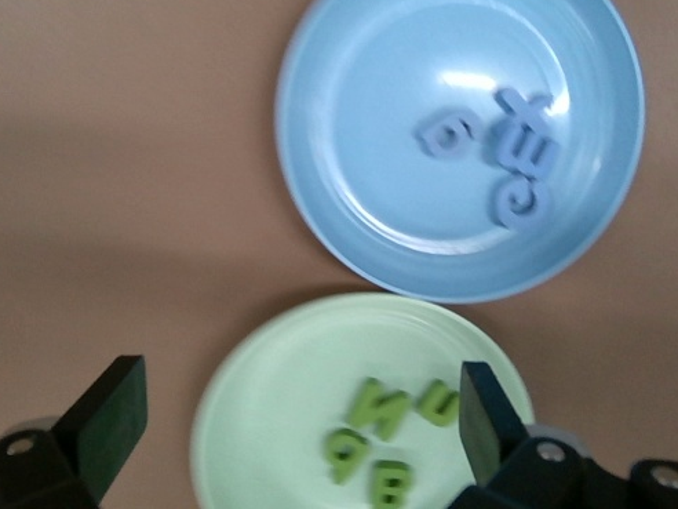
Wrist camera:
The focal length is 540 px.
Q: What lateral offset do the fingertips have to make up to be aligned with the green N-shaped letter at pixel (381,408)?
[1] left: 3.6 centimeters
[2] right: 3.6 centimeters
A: 2
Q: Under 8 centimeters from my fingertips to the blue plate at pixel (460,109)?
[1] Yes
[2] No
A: 2
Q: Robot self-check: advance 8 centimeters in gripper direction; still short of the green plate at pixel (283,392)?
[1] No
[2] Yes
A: 2
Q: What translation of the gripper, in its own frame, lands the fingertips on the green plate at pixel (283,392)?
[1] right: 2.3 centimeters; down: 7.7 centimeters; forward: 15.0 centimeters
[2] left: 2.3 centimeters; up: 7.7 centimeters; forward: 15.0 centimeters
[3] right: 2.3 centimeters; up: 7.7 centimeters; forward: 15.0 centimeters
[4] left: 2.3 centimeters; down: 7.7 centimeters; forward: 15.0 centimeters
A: 4
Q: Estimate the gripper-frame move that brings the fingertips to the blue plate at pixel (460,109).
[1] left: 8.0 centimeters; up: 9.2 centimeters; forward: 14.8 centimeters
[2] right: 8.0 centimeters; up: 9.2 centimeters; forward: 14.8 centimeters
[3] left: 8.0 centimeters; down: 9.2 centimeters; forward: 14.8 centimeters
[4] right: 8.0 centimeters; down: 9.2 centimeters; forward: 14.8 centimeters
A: 2
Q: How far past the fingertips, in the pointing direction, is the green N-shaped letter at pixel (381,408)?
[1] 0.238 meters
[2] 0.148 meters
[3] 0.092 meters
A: 2
